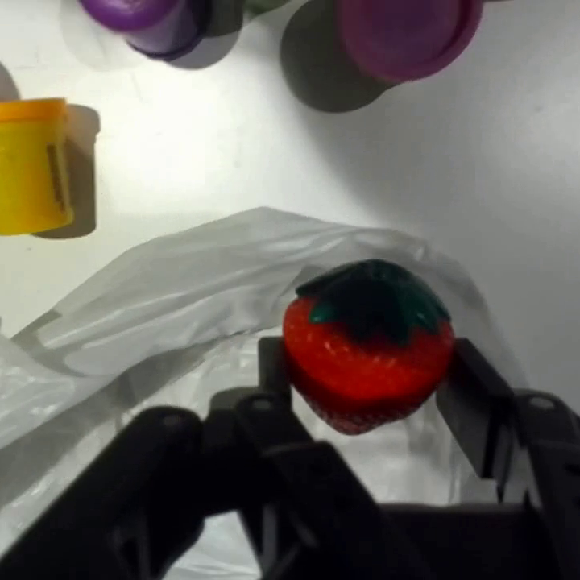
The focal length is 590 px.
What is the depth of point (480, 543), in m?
0.09
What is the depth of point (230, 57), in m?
0.27
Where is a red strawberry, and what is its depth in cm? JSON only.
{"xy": [367, 354], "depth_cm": 15.4}
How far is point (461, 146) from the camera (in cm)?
26.8
